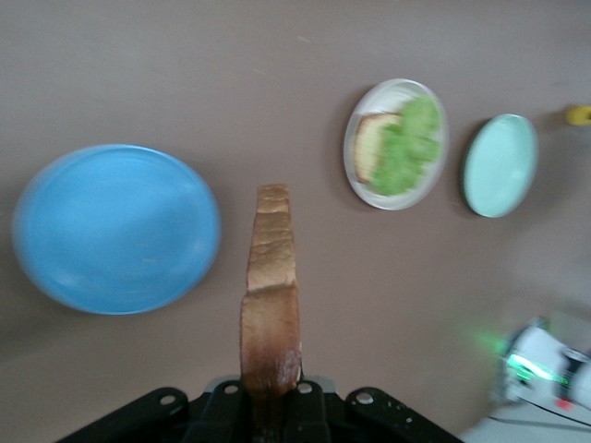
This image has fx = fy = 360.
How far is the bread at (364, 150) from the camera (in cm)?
54.9
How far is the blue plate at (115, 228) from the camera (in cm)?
42.0
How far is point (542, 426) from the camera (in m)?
0.972
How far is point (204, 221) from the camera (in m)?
0.449
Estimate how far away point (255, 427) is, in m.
0.112
